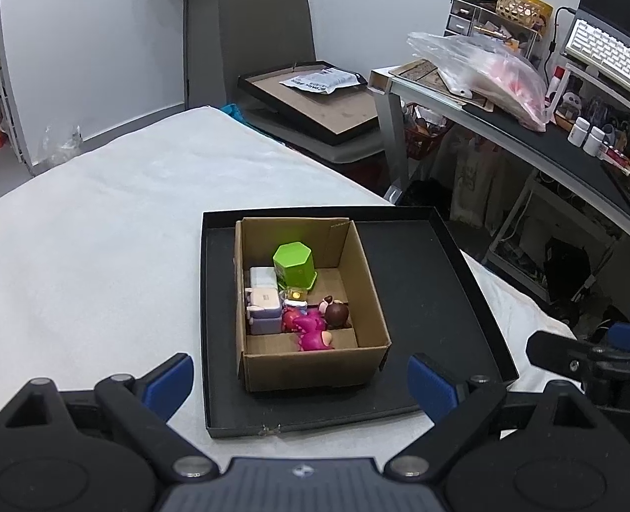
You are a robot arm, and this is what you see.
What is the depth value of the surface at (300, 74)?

Approximately 106 centimetres.

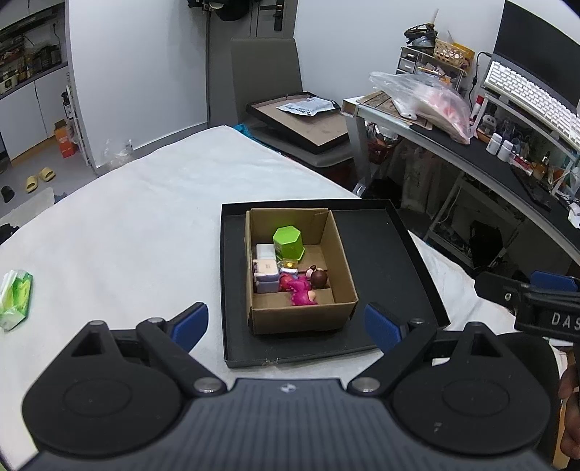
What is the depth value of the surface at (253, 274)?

Approximately 44 centimetres.

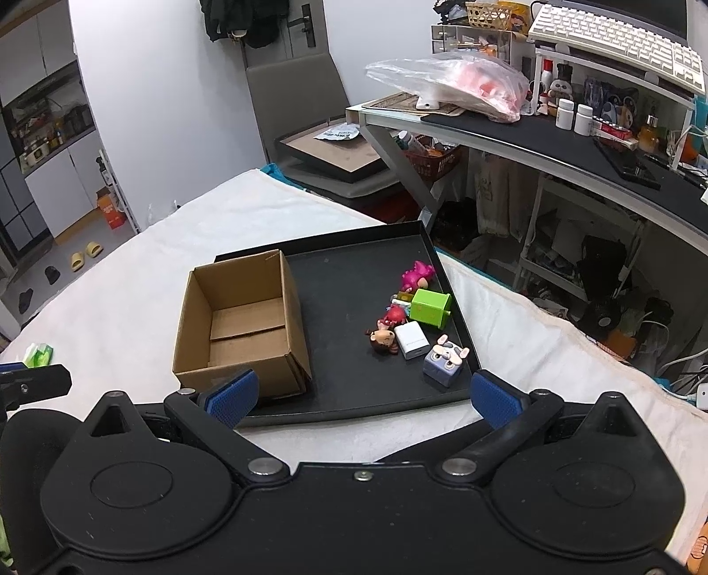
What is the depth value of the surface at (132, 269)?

Approximately 67 centimetres.

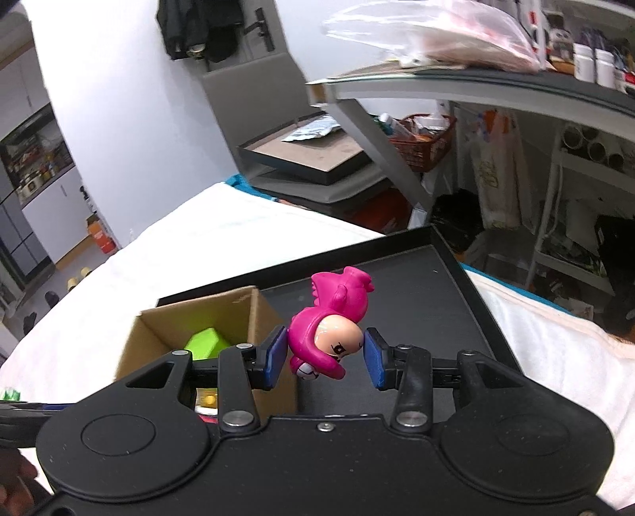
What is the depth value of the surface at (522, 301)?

Approximately 27 centimetres.

